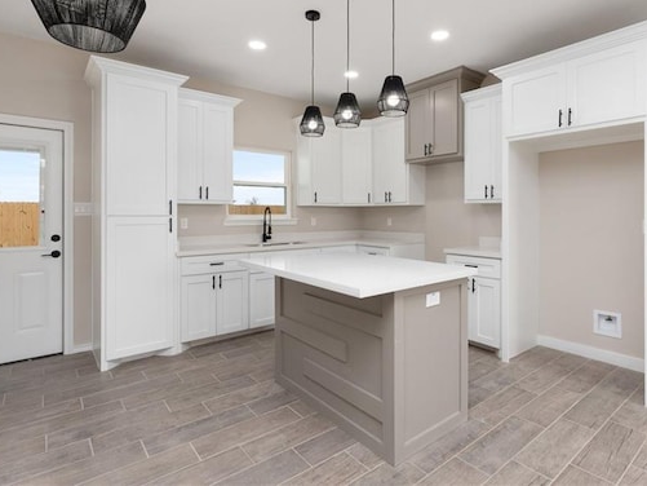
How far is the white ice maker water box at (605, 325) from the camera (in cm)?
351.4
